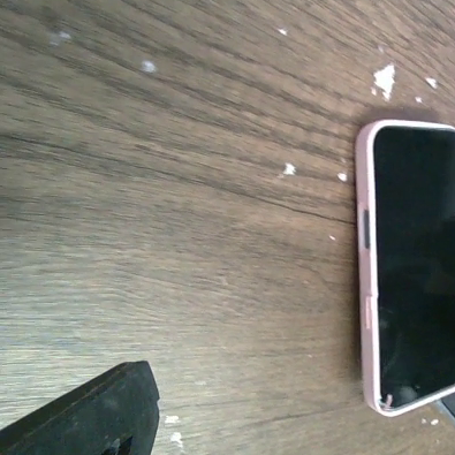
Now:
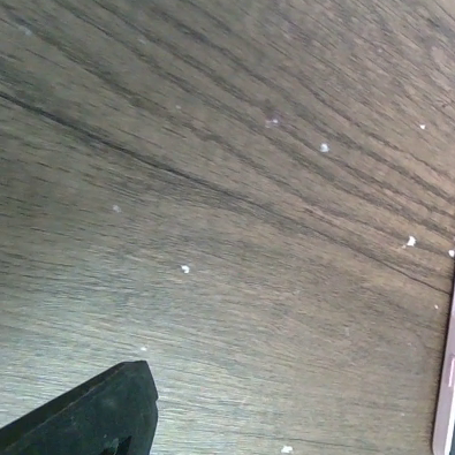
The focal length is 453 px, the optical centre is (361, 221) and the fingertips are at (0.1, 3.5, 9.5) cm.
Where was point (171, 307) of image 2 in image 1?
out of view
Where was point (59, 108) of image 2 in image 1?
out of view
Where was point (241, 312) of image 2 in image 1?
[71, 281]
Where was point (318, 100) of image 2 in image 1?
[127, 4]
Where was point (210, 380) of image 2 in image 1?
[46, 366]
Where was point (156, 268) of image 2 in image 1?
out of view
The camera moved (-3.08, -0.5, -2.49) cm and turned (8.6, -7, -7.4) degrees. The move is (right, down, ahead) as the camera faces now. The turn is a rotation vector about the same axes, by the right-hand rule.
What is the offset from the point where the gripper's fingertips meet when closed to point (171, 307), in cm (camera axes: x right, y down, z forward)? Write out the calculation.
Match in image 1: out of view, so can't triangulate
Estimated depth ~ 15.5 cm
Right of the camera = (x - centre x) * depth / focal length = (171 - 361) * 15.5 / 453 = -6.5 cm
Down from the camera = (y - centre y) * depth / focal length = (307 - 221) * 15.5 / 453 = 2.9 cm
From the fingertips = (right, down, depth) - fingertips = (-6.5, 2.9, 15.5) - (0.1, 3.5, 9.5) = (-6.6, -0.6, 6.0) cm
Between the fingers? no
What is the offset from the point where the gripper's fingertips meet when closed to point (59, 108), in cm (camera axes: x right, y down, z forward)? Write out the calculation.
Match in image 1: out of view, so can't triangulate
Estimated depth ~ 12.9 cm
Right of the camera = (x - centre x) * depth / focal length = (59 - 361) * 12.9 / 453 = -8.6 cm
Down from the camera = (y - centre y) * depth / focal length = (108 - 221) * 12.9 / 453 = -3.2 cm
From the fingertips = (right, down, depth) - fingertips = (-8.6, -3.2, 12.9) - (0.1, 3.5, 9.5) = (-8.7, -6.7, 3.4) cm
Between the fingers? no
